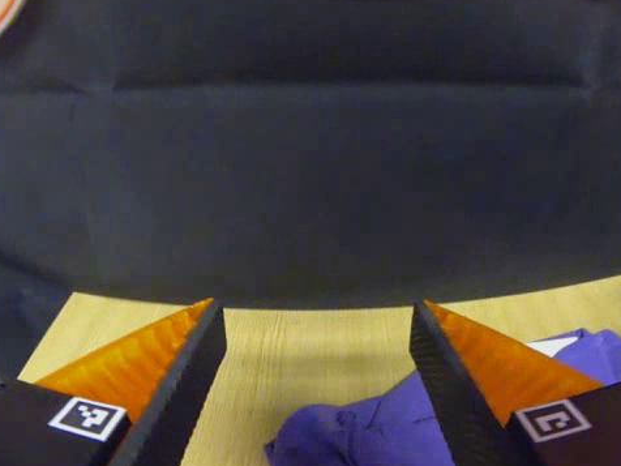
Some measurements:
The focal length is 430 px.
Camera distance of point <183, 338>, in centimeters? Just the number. 12.6
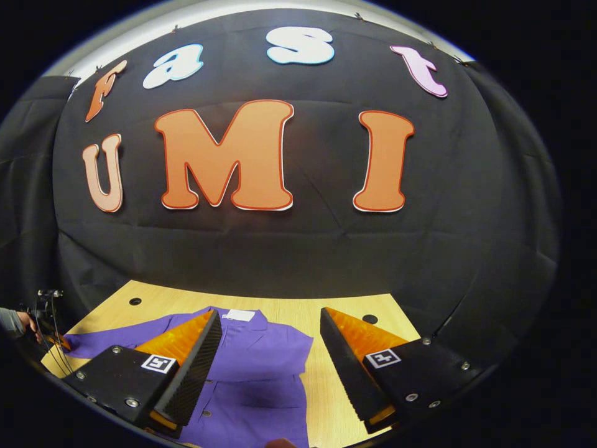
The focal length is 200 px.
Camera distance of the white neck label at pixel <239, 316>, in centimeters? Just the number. 54.2
